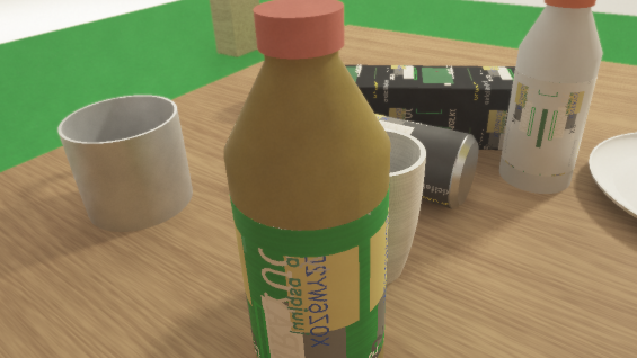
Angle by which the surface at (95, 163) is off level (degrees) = 90
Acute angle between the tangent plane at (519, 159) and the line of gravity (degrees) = 0
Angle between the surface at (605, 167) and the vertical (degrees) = 70
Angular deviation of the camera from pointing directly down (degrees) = 57
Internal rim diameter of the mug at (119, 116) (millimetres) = 73
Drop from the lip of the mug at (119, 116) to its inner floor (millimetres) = 68
